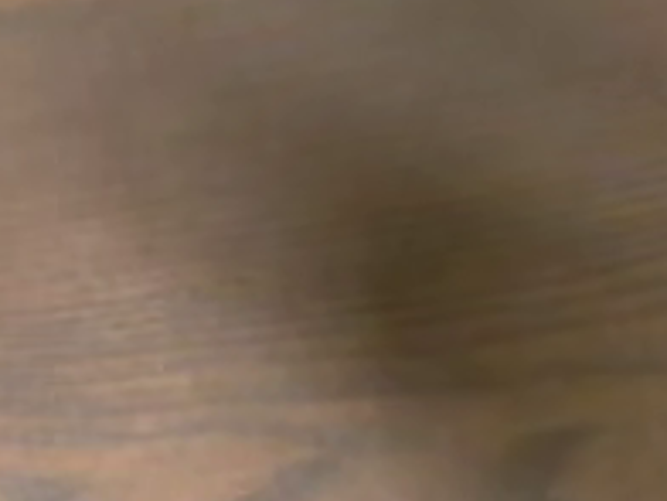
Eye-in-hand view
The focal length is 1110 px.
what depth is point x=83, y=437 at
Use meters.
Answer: Close to 0.35 m.
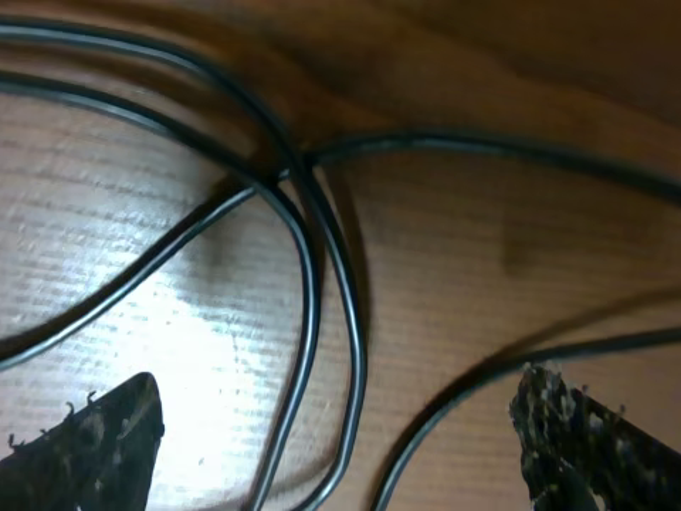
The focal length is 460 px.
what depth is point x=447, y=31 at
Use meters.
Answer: Close to 0.10 m.
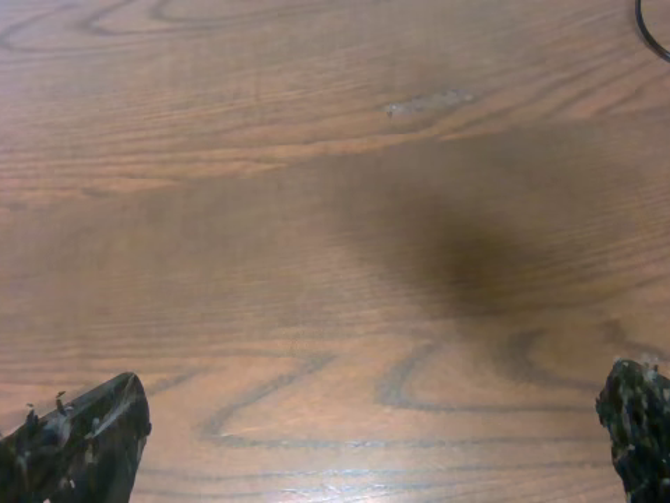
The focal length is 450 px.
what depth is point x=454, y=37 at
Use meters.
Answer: Close to 0.45 m.
